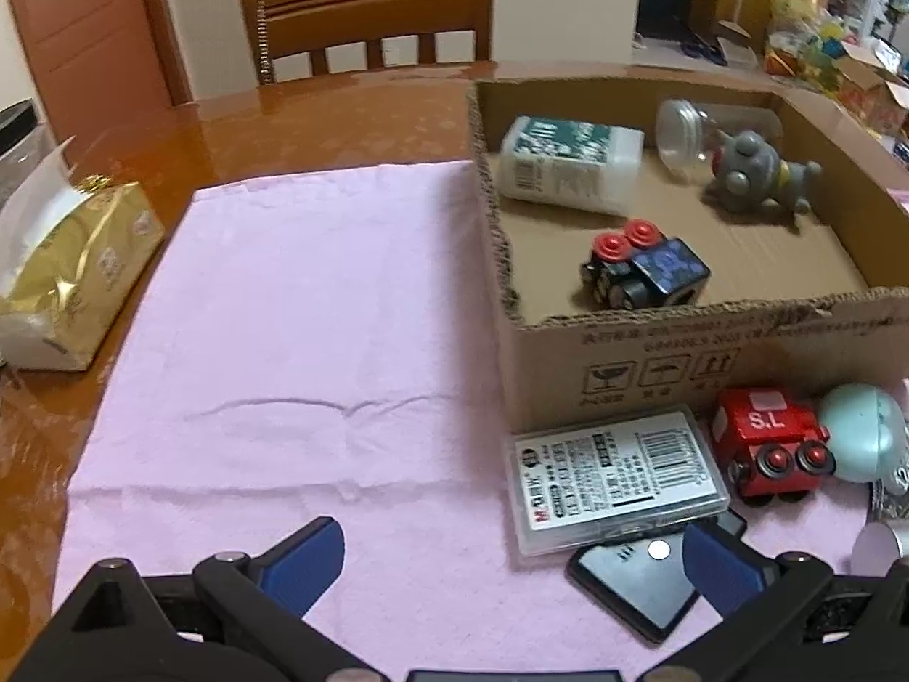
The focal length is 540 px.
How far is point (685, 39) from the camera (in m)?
2.939
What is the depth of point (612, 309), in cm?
26.8
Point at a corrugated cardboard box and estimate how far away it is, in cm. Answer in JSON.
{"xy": [738, 351], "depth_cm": 21.0}
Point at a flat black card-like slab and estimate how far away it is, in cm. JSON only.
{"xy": [636, 583], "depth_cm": 19.7}
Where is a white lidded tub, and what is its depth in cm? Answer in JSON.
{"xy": [571, 158], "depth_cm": 29.0}
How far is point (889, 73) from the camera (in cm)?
219.9
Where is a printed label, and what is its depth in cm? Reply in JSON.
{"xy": [614, 481], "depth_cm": 21.2}
